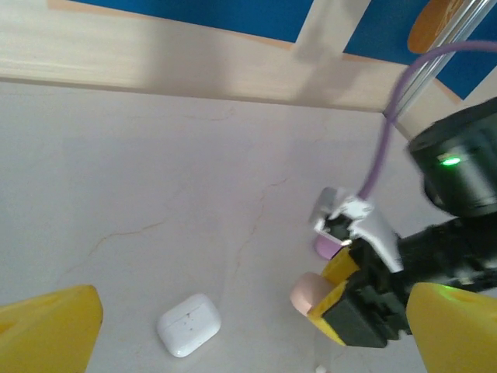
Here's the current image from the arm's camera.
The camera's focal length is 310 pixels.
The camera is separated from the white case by 29.1 cm.
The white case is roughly 5.8 cm across.
